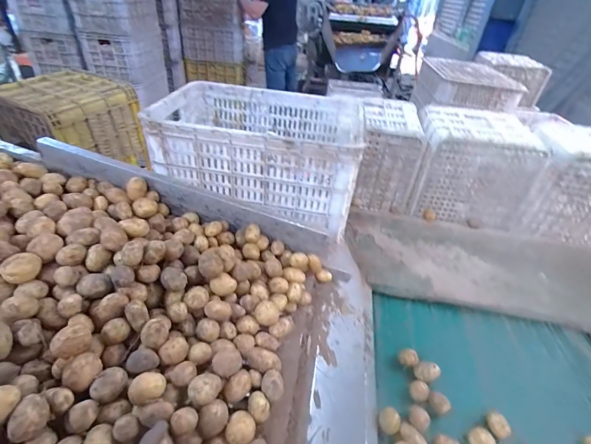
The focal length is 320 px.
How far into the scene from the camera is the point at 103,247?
0.59 metres

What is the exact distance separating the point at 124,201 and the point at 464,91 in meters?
1.35

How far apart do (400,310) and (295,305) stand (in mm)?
415

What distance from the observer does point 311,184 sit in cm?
75.2

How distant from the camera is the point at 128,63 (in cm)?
184.6

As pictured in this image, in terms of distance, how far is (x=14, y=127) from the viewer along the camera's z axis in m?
0.92

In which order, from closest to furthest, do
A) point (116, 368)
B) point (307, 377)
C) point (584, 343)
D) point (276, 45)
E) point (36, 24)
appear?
1. point (116, 368)
2. point (307, 377)
3. point (584, 343)
4. point (36, 24)
5. point (276, 45)

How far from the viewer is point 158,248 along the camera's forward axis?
593 mm

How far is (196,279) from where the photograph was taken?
0.64 metres

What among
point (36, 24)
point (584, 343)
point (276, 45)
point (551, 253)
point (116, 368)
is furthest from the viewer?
point (276, 45)

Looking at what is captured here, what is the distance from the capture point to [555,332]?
93.2cm

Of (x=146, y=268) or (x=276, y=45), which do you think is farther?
(x=276, y=45)

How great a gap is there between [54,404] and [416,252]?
93.8cm

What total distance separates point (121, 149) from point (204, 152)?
0.51 m

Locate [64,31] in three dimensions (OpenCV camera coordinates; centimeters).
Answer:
(-118.0, -97.3, 161.8)

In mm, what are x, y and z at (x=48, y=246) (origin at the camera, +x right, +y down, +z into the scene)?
(-431, 43, 553)

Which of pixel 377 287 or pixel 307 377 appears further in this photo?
pixel 377 287

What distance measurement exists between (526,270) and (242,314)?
90.6cm

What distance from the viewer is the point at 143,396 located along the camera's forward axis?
1.495 feet

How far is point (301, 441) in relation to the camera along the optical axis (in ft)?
1.76

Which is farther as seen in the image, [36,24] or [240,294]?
[36,24]

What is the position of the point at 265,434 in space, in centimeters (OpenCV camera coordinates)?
(-4.9, 34.8, 51.9)

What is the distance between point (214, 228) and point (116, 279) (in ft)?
0.77
